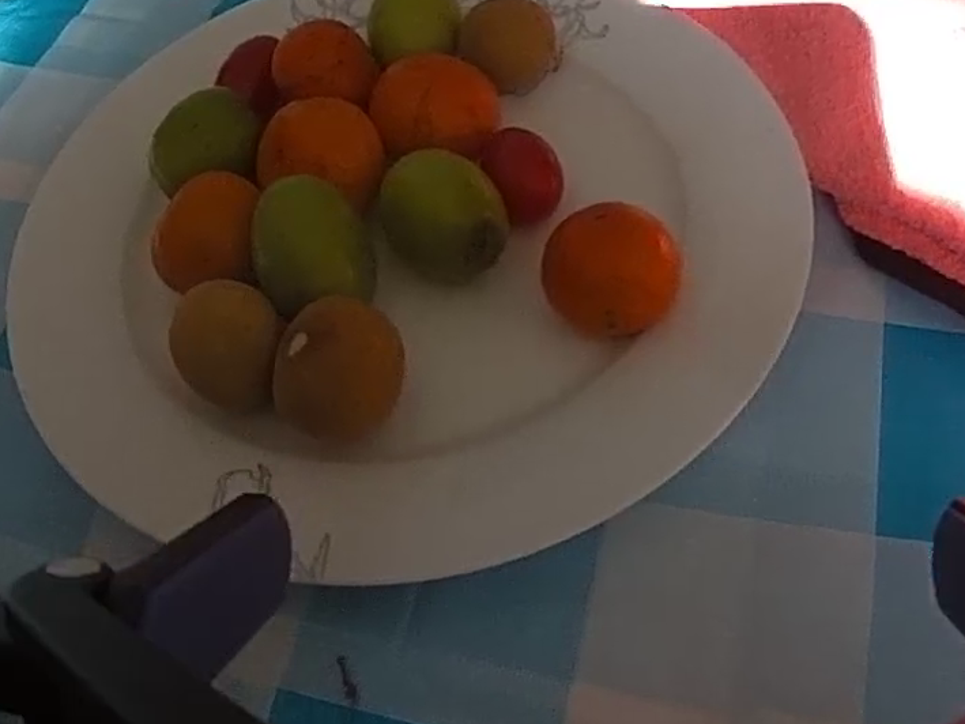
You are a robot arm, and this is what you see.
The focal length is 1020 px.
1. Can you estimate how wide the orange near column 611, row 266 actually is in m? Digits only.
0.030
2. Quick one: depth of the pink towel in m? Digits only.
0.244
